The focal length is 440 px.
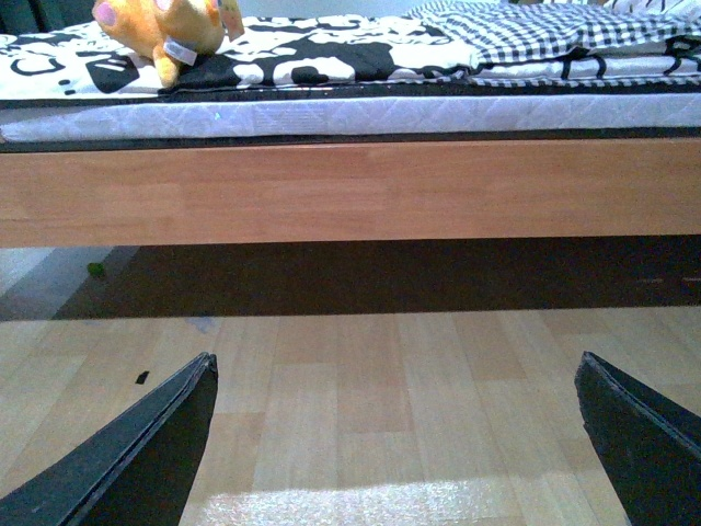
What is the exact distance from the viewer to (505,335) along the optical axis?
3.200 ft

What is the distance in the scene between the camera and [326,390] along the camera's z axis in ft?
2.80

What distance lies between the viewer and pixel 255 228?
772 millimetres

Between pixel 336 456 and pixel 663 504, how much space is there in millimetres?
708

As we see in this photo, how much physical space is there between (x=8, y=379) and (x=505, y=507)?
0.98 meters

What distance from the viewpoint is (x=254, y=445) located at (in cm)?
74.7

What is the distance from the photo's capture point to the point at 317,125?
71.4cm

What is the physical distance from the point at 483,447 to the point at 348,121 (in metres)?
0.59

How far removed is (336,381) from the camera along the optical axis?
87.3 centimetres

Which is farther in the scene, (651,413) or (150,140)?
(150,140)

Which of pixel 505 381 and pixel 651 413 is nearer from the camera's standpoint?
pixel 651 413

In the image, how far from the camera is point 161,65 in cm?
68.0

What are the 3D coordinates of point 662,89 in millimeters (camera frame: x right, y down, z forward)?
(516, -296, 715)

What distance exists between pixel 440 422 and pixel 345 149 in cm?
50.7

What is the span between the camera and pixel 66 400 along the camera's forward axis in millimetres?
845

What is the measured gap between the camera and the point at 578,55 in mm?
725

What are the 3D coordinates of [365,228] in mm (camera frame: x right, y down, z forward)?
(25, -70, 776)

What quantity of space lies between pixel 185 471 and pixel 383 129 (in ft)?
2.28

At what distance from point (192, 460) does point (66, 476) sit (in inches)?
1.07

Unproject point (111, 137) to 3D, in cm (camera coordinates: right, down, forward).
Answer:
(-39.6, -21.6, 71.5)

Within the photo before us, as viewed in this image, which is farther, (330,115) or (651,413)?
(330,115)
